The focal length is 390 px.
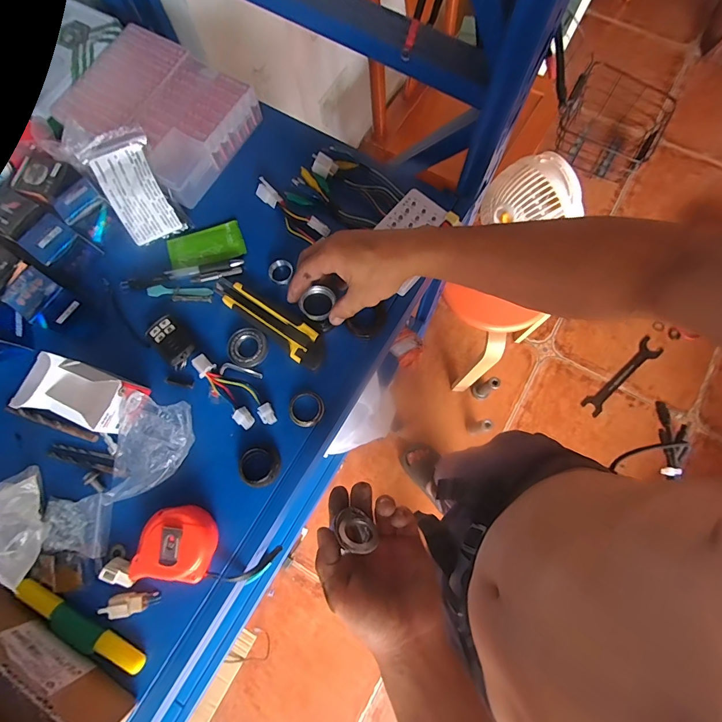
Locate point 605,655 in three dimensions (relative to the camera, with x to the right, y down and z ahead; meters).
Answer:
(0.154, 0.186, 0.244)

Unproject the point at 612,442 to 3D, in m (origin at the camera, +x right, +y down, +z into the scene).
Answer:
(0.800, 0.258, 1.233)

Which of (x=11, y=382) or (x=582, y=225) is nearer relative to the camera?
(x=582, y=225)

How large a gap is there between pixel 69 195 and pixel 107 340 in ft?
0.53

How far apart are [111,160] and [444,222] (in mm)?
379

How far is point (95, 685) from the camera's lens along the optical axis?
0.34 meters

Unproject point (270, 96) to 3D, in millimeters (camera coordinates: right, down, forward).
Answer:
(-182, -533, 780)

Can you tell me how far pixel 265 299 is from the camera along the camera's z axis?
0.44 metres

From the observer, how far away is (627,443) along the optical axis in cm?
122.8

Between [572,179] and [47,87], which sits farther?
[572,179]

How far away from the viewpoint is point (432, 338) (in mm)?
1293

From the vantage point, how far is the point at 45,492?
399mm

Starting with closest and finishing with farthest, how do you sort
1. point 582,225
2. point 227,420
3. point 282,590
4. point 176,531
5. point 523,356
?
point 582,225 → point 176,531 → point 227,420 → point 282,590 → point 523,356

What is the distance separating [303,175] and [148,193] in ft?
0.59

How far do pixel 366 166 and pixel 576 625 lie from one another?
49.5 centimetres

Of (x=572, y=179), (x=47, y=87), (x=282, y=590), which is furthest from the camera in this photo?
(x=282, y=590)

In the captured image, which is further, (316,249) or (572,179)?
(572,179)

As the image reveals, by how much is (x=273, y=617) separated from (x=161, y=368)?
1015 mm

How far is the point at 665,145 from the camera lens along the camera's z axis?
138.2 cm

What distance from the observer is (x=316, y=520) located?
120.9cm

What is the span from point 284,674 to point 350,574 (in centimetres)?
108.9

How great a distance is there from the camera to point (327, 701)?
111.2 centimetres

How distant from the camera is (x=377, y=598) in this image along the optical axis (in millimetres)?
304
